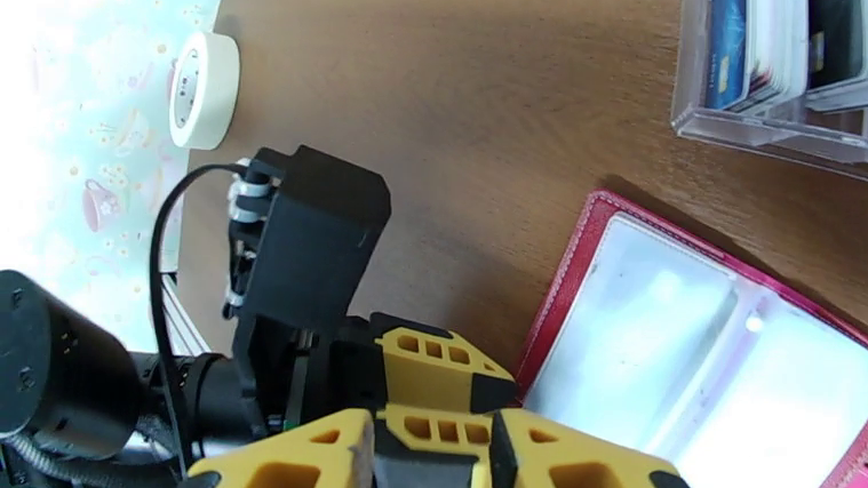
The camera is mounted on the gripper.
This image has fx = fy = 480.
Is the gripper to the left of the black credit card near column 836, row 23 in the image?
yes
What is the forward (approach-axis) distance from the jaw tips to the black credit card near column 836, row 23, in cm? Just the number.
3.2
